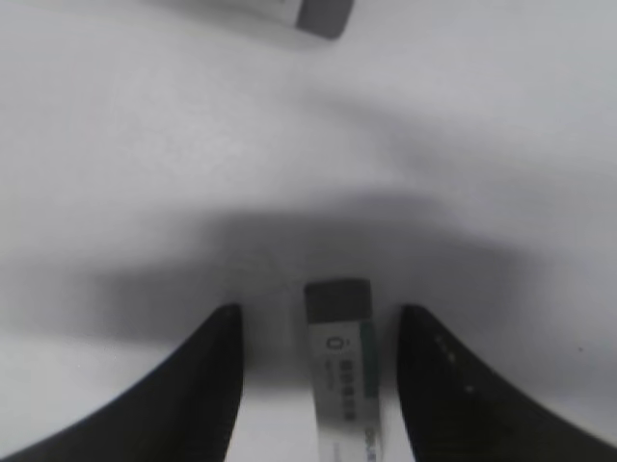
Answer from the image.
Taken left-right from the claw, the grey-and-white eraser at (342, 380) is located 0.2in right.
